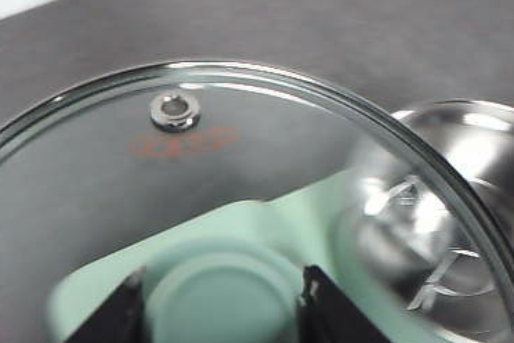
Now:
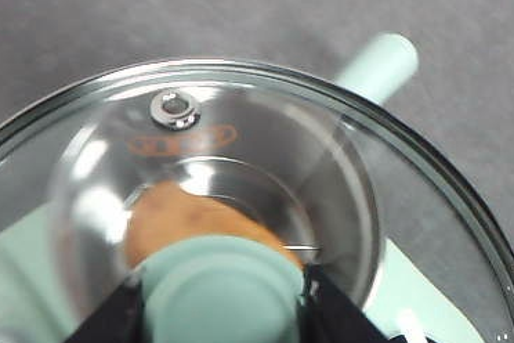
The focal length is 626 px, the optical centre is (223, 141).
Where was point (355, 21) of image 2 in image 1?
out of view
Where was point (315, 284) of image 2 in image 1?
on the gripper
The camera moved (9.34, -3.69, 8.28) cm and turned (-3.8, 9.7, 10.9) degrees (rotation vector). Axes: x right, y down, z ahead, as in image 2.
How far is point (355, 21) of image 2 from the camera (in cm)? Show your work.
Same point in image 1: out of view, so can't triangulate
Estimated depth ≈ 52.4 cm
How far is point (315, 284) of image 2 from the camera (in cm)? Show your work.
Same point in image 1: it moves with the camera, so can't triangulate
Estimated depth ≈ 11.2 cm
